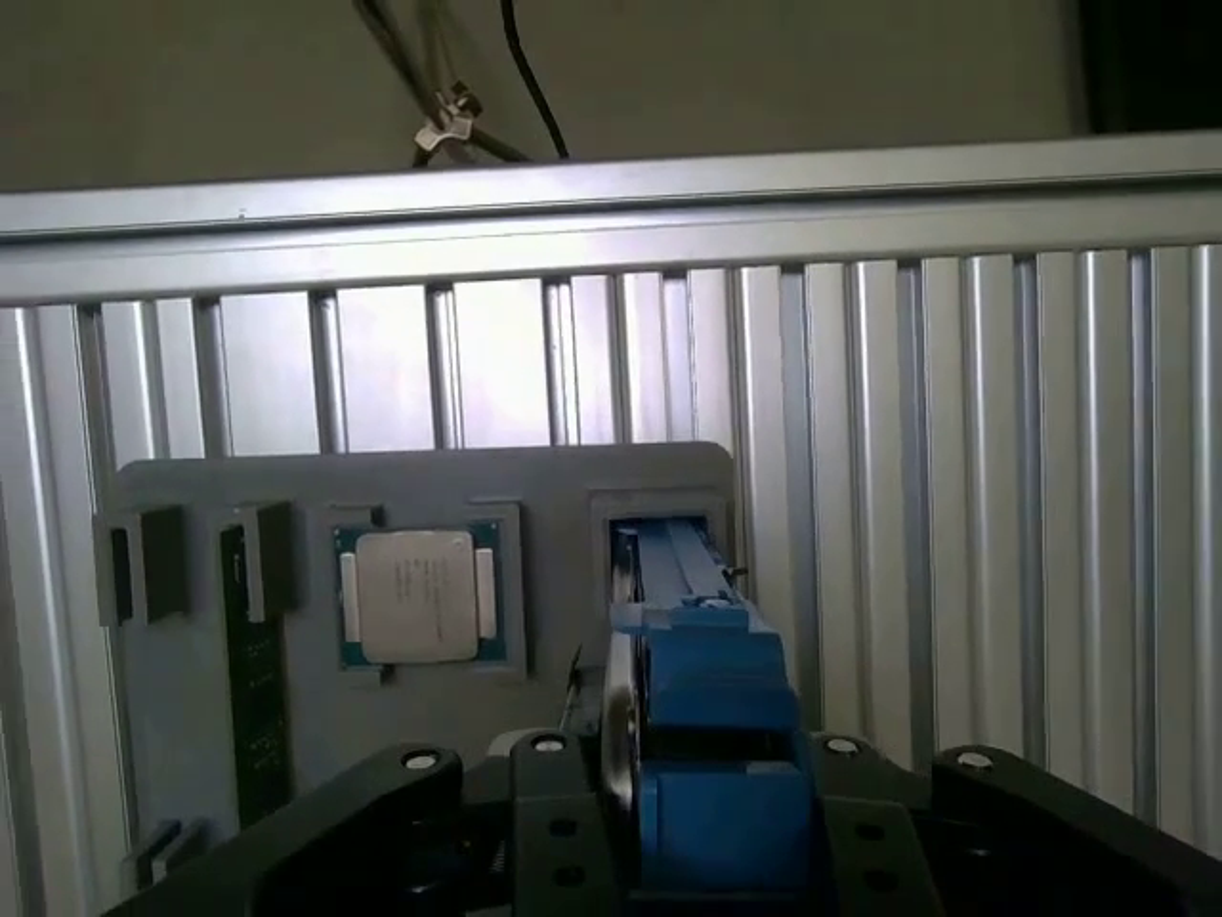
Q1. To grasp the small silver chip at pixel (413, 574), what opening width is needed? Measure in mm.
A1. 37 mm.

